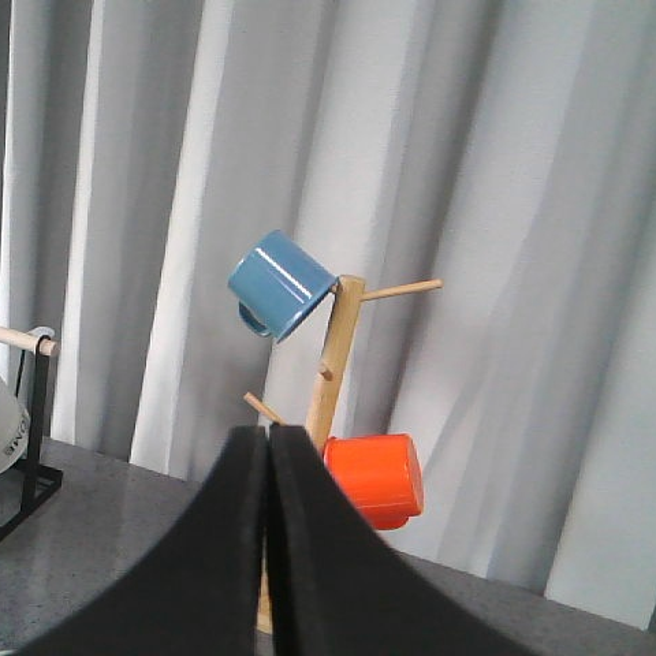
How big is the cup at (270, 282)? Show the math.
Actual size ≈ 7.1 cm
Edge pixels: (242, 258), (307, 315)
Size in the image = √((307 - 242)² + (315 - 258)²) = 86 px
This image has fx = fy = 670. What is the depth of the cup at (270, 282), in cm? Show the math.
Depth = focal length · actual size / size in the image = 670 · 7.1 / 86 = 55.3 cm
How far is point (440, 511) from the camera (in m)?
0.667
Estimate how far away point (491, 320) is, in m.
0.605
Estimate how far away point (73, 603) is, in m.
0.546
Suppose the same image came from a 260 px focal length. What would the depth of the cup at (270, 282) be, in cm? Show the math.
Depth = focal length · actual size / size in the image = 260 · 7.1 / 86 = 21.5 cm
